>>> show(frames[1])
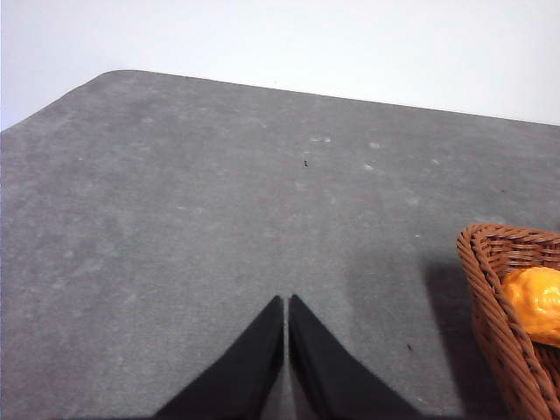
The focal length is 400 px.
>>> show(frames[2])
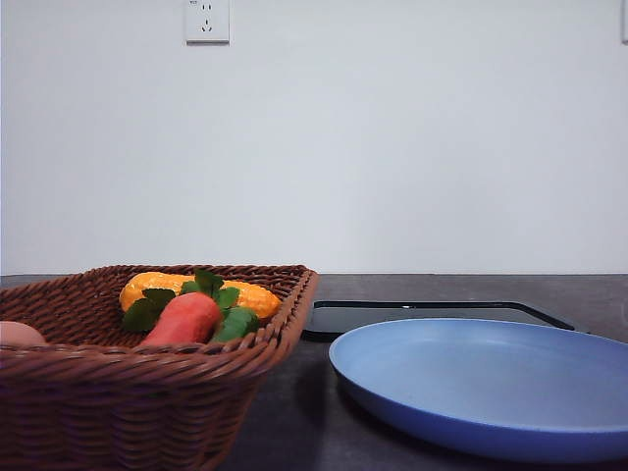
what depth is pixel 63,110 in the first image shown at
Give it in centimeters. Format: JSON {"estimate_cm": 52.5}
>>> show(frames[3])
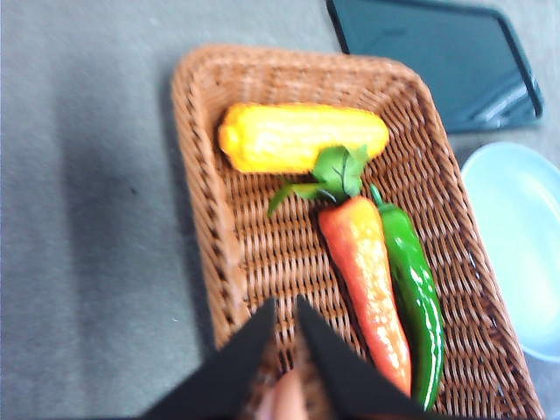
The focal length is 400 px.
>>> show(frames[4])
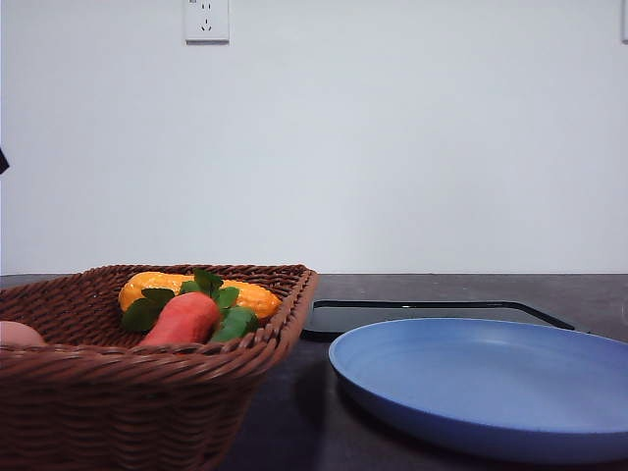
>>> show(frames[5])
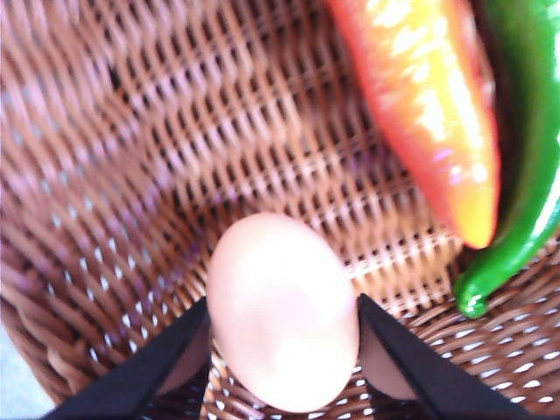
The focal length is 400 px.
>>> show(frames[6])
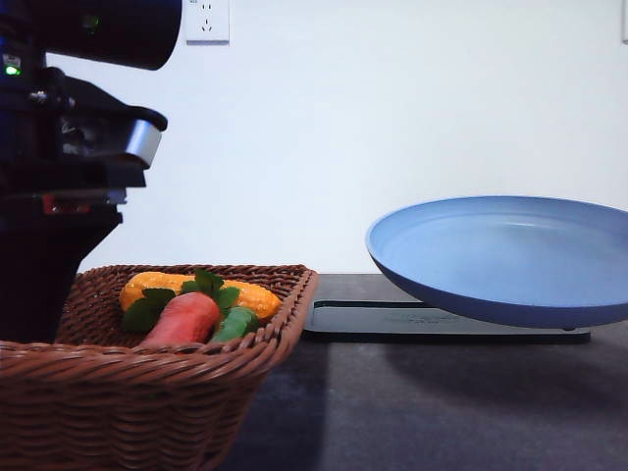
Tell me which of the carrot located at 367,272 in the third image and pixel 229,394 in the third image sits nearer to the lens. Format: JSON {"estimate": "pixel 229,394 in the third image"}
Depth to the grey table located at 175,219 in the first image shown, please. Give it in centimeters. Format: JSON {"estimate_cm": 35.7}
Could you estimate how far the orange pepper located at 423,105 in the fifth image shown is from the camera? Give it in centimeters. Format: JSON {"estimate_cm": 10.3}
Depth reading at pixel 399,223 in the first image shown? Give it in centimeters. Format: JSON {"estimate_cm": 39.8}
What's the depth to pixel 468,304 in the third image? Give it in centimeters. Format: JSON {"estimate_cm": 27.8}
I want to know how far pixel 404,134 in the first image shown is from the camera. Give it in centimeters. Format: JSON {"estimate_cm": 61.1}
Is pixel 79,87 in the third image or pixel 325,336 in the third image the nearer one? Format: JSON {"estimate": "pixel 325,336 in the third image"}
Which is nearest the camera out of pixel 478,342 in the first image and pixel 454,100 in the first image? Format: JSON {"estimate": "pixel 478,342 in the first image"}
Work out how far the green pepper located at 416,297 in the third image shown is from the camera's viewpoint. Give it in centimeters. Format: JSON {"estimate_cm": 27.4}
